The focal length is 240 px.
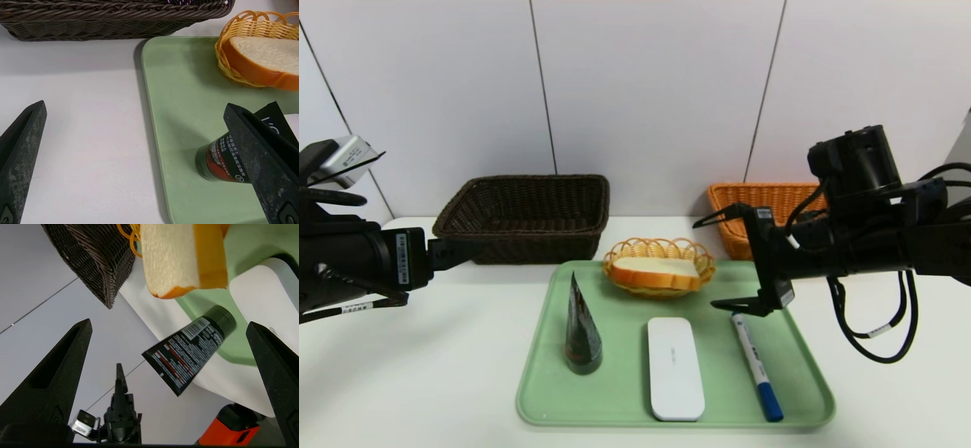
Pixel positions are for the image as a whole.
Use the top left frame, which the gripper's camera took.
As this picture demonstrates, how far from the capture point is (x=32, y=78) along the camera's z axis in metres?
0.288

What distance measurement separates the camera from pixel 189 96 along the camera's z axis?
1.144ft

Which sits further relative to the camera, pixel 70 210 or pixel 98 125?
pixel 98 125

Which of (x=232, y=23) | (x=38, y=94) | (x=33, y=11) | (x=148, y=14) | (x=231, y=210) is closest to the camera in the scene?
(x=33, y=11)

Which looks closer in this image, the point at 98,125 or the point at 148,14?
the point at 148,14

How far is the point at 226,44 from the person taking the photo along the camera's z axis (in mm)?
337

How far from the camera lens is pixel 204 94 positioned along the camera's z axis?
35.7 centimetres

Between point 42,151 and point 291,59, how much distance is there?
12.83 inches

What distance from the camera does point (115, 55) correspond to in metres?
0.335

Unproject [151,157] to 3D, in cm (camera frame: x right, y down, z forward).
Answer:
(0.2, 5.7, 30.4)

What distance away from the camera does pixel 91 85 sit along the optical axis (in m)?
0.310

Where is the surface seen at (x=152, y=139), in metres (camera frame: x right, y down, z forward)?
(0.002, 0.036, 0.312)

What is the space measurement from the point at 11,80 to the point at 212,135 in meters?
0.272

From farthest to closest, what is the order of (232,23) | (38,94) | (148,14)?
(232,23) > (38,94) > (148,14)

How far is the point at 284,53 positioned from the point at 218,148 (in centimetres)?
16.6

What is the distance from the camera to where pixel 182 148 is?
12.56 inches

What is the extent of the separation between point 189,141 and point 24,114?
0.252 meters

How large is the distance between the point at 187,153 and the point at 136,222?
0.106m

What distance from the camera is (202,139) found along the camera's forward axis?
33.2 cm

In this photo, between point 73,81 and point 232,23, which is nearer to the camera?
point 73,81

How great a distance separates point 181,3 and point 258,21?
0.112 meters

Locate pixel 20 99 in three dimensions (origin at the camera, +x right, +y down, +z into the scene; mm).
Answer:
(-157, -15, 275)

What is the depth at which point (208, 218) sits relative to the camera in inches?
11.80
